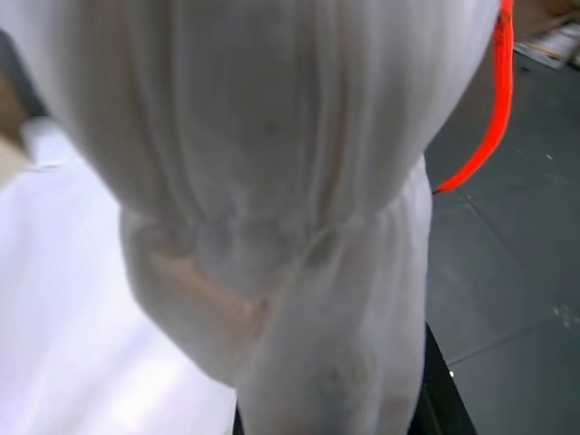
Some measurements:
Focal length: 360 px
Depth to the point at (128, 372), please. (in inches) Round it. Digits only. 7
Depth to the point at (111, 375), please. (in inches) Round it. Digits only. 7
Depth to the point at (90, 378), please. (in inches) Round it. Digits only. 7
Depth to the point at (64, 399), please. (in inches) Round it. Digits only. 7
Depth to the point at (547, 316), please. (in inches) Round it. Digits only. 37
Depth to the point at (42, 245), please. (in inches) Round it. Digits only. 9
